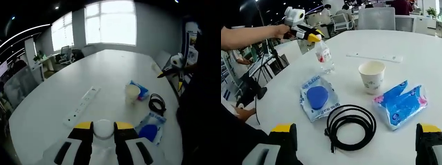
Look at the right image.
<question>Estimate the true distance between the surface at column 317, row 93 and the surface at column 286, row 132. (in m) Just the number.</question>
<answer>0.285</answer>
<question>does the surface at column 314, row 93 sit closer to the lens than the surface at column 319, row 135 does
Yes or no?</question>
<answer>no</answer>
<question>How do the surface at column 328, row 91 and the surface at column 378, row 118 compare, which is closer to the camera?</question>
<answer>surface at column 378, row 118</answer>
